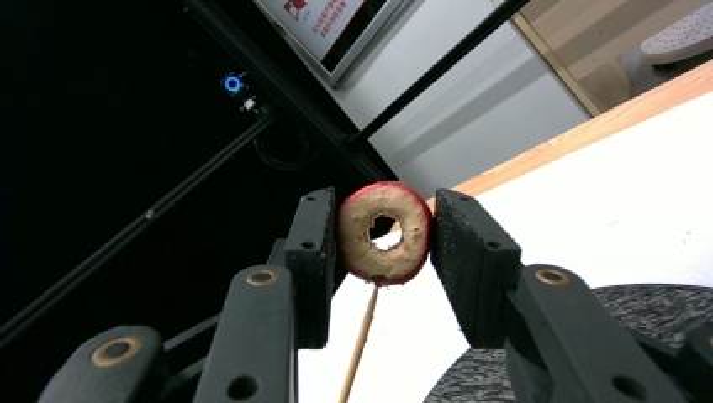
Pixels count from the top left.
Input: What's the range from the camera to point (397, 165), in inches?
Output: 70.9
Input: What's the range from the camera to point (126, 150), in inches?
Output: 44.9
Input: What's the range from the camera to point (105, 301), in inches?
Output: 38.8
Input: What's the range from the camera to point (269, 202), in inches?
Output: 54.8
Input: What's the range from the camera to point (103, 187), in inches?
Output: 42.2
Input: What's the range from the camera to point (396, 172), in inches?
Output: 71.6
